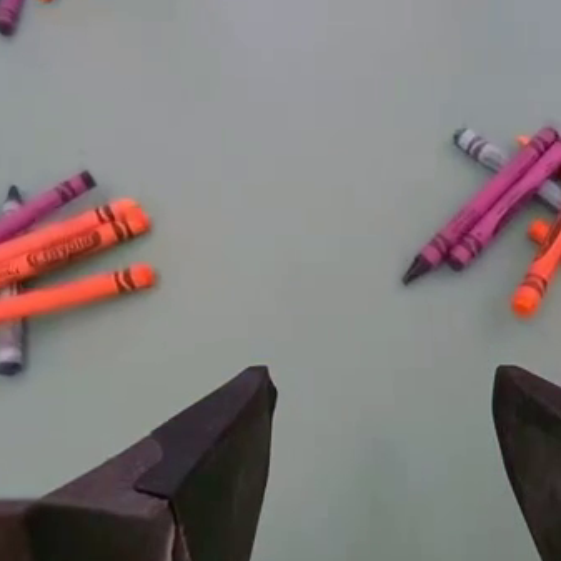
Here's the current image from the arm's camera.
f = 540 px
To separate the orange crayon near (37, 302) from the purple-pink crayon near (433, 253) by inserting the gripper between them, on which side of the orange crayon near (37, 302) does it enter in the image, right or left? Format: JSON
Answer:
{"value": "right"}
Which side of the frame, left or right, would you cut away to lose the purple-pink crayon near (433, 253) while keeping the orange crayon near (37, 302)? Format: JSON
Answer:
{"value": "right"}
